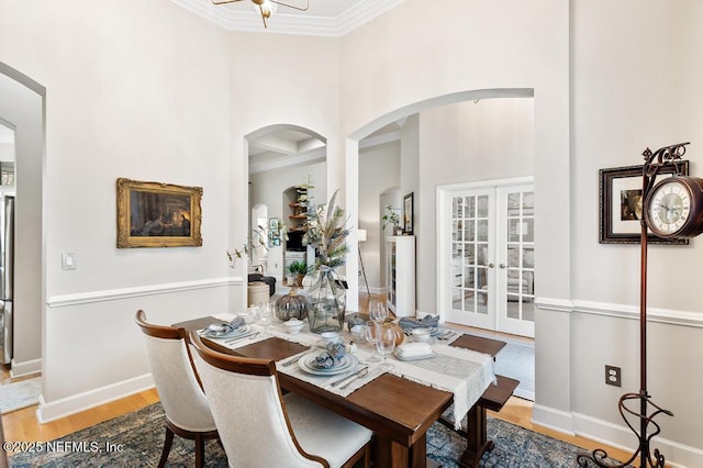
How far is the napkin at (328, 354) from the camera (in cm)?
148.6
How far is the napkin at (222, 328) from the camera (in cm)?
200.6
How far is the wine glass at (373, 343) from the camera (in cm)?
163.5
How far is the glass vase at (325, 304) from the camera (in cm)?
199.1
